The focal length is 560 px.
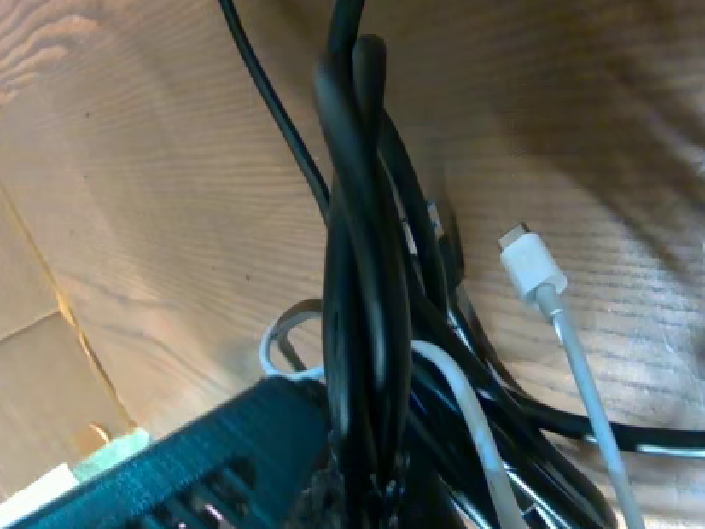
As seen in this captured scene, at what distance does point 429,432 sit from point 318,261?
139 mm

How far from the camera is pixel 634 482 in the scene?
0.163 metres

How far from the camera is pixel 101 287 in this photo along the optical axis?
0.557 metres

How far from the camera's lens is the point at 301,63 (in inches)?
7.30

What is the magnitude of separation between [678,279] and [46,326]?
2.575ft

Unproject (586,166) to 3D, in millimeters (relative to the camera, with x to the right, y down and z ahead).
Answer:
(55, -23, 129)

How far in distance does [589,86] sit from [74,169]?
1.373 ft

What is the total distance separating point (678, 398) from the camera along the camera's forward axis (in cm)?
13.9

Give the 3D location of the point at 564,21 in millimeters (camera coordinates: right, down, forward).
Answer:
(45, -52, 118)

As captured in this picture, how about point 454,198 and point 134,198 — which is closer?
point 454,198

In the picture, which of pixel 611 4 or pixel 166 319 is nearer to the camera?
pixel 611 4

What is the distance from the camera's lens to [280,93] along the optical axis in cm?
20.1

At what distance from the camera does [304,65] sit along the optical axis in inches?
7.27

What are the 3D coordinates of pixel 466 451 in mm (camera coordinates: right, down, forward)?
(21, 35, 102)

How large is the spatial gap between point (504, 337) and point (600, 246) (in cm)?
4.9

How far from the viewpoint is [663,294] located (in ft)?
0.424

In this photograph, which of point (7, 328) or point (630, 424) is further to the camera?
point (7, 328)

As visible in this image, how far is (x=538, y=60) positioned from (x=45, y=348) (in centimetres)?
78.1

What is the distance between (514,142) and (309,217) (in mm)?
103

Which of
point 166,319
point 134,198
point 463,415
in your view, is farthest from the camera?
point 166,319

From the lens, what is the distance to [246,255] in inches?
11.13

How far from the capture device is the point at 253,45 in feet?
0.655

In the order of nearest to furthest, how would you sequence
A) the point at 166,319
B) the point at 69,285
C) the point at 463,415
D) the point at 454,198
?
the point at 463,415
the point at 454,198
the point at 166,319
the point at 69,285
